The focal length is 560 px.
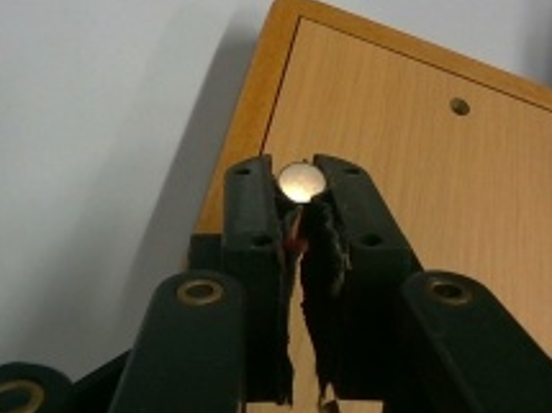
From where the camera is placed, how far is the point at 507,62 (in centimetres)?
22.8

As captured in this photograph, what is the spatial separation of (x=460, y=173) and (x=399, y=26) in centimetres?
7.8

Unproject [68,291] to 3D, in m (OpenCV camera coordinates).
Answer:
(-0.047, 0.019, 0.123)

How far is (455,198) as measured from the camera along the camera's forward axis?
0.496ft

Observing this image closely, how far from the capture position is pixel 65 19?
147 millimetres

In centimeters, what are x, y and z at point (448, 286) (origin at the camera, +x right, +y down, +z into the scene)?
(2.0, 0.9, 6.7)

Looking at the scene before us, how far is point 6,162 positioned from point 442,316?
10.7 centimetres

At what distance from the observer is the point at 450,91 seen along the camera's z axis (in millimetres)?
165

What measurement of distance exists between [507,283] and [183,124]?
93 millimetres

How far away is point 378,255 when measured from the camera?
0.233 feet

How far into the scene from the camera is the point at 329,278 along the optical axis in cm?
8.0

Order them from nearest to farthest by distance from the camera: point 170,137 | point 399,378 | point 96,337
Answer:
point 399,378, point 96,337, point 170,137

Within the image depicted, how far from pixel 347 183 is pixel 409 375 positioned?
3.1 centimetres

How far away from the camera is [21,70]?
137mm

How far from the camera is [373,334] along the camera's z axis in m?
0.075

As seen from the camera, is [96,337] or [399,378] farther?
[96,337]

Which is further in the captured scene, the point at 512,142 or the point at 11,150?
the point at 512,142

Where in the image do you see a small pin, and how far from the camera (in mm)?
(301, 183), 90 mm
